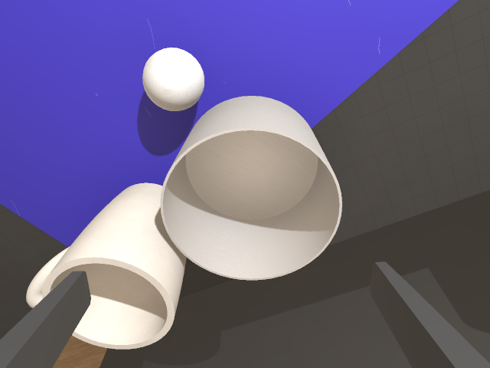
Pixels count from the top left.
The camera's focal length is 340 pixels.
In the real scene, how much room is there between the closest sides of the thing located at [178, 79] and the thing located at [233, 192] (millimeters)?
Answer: 11
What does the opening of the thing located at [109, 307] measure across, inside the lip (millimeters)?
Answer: 66
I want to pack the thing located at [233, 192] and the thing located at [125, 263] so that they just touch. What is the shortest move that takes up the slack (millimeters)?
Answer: 6
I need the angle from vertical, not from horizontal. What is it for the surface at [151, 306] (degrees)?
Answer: 2
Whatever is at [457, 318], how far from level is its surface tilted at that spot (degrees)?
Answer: 90
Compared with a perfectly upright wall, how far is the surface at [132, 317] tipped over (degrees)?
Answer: 1
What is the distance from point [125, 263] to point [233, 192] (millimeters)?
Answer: 101
